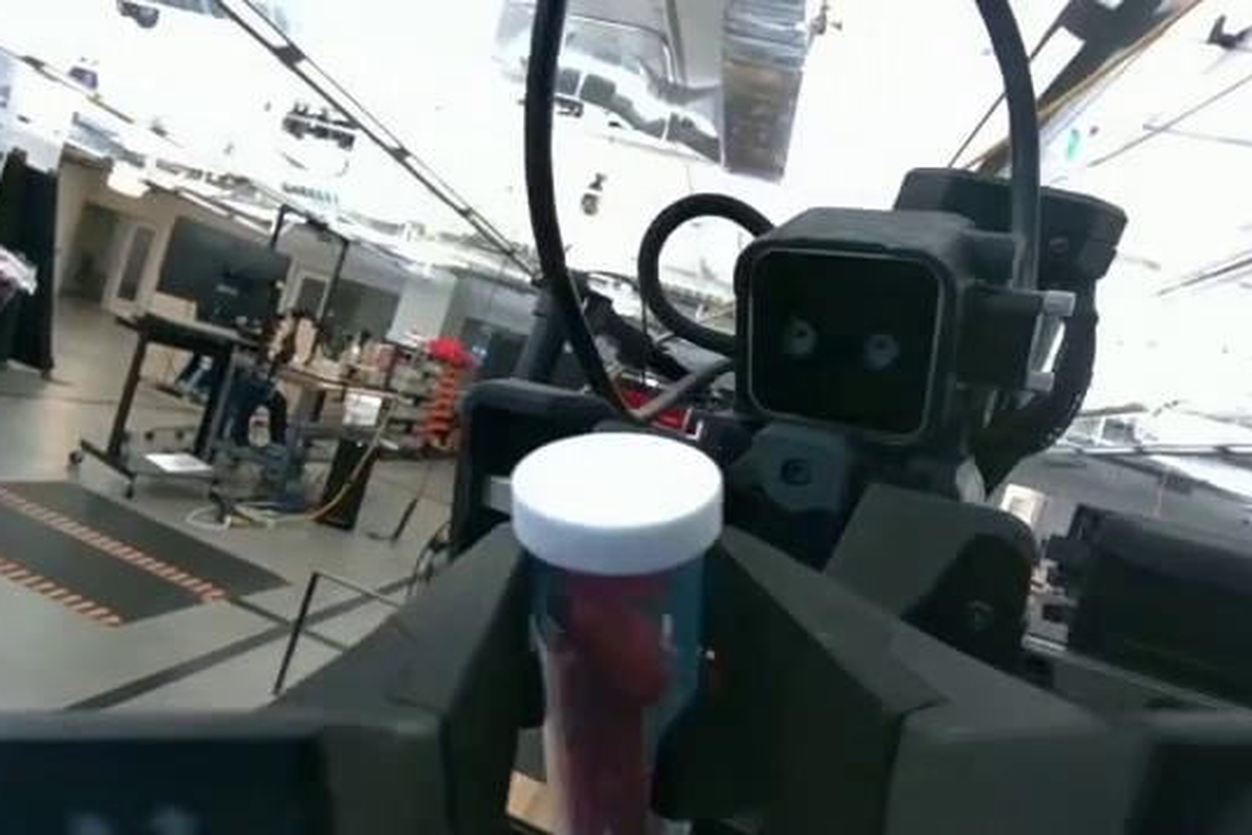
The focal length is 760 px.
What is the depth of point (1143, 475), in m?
4.55
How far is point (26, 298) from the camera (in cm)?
476.8
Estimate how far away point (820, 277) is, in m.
0.16
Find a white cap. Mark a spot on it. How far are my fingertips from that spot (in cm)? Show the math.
Where the fingertips would meet: at (623, 557), depth: about 11.0 cm
White cap: at (617, 491), depth: about 9.3 cm
Forward = object depth - fingertip depth = 9.3 - 11.0 = -1.7 cm
Right of the fingertips: about -0.2 cm
Down from the fingertips: about -1.1 cm
Straight-line distance = sqrt(forward^2 + right^2 + down^2) = sqrt((-1.7)^2 + (-0.2)^2 + (-1.1)^2) = 2.0 cm
